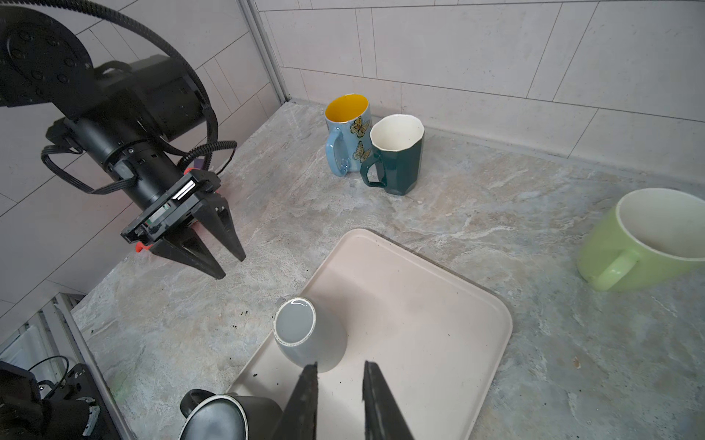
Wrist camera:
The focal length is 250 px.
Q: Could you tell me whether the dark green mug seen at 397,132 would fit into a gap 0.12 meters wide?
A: yes
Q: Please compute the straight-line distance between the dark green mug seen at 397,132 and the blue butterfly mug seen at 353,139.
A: 0.082 meters
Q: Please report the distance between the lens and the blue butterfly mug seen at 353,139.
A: 0.458 meters
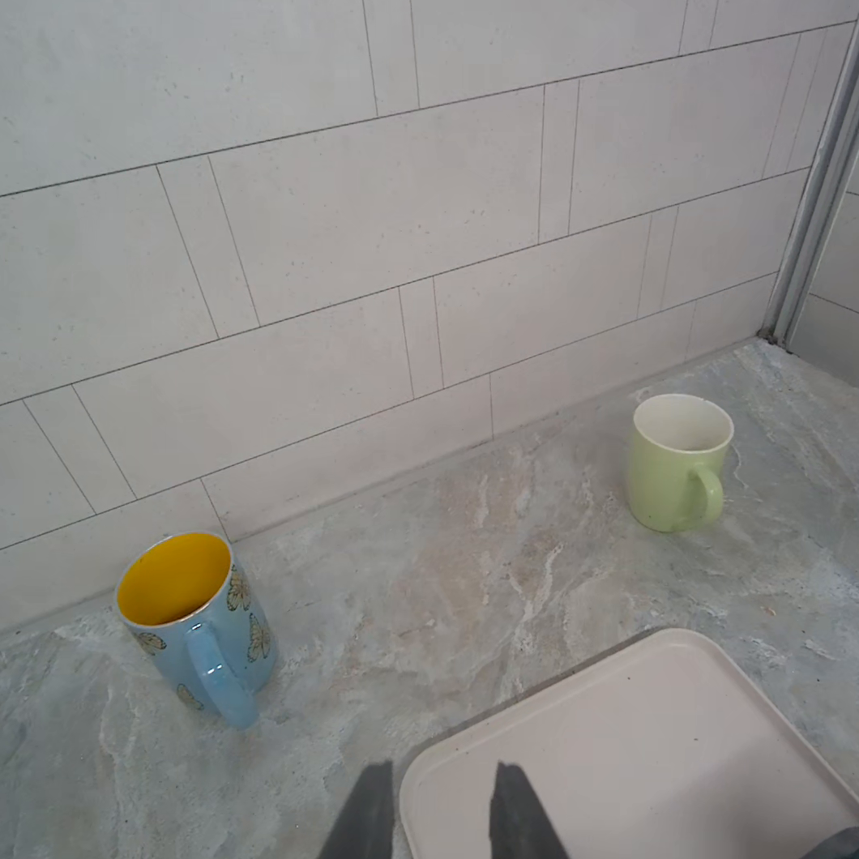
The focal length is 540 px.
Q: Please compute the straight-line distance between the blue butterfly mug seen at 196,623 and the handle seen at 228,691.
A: 0.048 meters
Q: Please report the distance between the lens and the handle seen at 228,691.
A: 0.361 meters
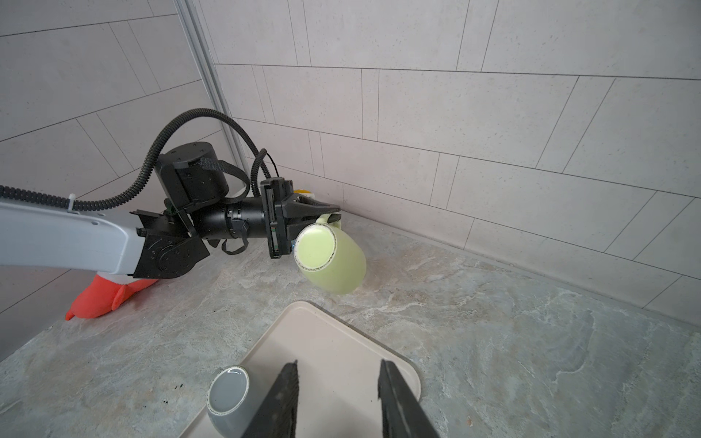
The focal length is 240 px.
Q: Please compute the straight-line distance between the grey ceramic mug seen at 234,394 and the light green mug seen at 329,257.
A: 0.194 meters
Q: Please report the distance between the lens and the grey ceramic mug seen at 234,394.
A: 0.300 meters
